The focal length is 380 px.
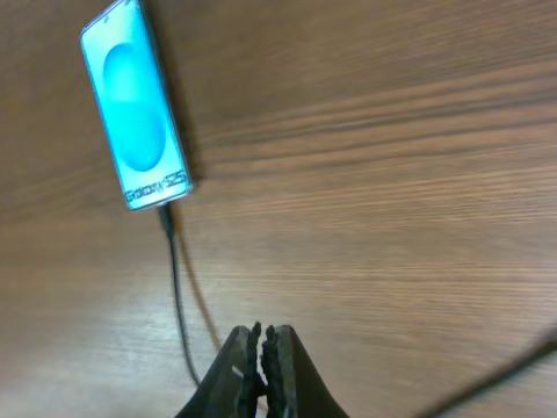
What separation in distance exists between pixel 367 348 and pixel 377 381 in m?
0.02

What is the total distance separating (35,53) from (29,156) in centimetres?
9.7

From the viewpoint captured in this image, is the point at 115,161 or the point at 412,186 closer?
the point at 412,186

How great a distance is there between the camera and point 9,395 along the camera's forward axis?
44.3 cm

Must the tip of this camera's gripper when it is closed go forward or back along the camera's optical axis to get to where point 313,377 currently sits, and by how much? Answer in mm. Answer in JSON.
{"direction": "back", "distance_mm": 26}

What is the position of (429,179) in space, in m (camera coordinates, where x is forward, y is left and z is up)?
(0.206, -0.081, 0.016)

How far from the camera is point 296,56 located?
0.23 metres

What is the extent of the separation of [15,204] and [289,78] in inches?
13.01

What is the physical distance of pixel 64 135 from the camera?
1.084 feet

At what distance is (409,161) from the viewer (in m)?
0.21

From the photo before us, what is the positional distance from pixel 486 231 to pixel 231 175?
0.15 m

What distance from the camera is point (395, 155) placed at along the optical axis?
0.21 m

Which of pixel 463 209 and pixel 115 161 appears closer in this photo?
pixel 463 209

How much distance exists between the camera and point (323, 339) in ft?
0.81

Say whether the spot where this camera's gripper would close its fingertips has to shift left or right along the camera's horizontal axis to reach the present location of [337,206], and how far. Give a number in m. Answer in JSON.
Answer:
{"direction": "right", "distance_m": 0.041}

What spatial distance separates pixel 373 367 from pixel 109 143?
0.26 m

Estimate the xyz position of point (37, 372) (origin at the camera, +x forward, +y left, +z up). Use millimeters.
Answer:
(407, 272, -184)

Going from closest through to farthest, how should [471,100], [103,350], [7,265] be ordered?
[471,100] → [103,350] → [7,265]

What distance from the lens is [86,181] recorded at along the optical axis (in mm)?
325

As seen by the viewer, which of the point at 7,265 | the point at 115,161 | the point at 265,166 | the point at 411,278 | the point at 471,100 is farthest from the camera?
the point at 7,265

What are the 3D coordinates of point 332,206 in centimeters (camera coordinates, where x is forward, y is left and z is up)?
(23.1, -3.2, 0.2)

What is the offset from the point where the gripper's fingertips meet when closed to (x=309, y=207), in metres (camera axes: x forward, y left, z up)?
(0.143, -0.025, 0.036)

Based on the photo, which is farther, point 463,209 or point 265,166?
point 265,166

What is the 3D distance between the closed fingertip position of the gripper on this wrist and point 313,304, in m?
0.16

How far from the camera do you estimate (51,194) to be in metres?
0.35

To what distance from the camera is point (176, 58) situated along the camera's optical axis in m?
0.27

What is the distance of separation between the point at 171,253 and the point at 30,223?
18.9 cm
